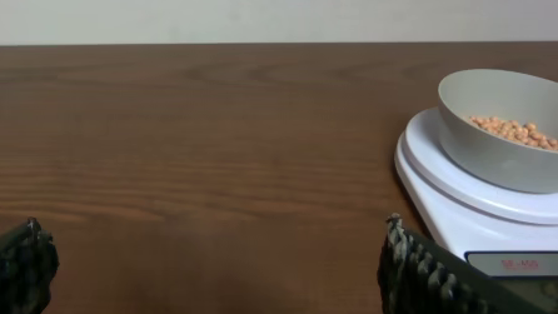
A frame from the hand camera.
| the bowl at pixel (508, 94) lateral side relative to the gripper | right |
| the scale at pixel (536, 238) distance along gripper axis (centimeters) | 13.4 |
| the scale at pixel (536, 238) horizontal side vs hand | right |
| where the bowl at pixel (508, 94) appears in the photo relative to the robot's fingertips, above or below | above |
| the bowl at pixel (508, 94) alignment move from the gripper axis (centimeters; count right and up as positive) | [24.8, -7.2] |
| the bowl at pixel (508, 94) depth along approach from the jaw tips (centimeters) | 24.6 |
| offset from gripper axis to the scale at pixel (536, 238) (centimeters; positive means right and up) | [21.2, -12.8] |
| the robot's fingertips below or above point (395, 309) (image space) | above |
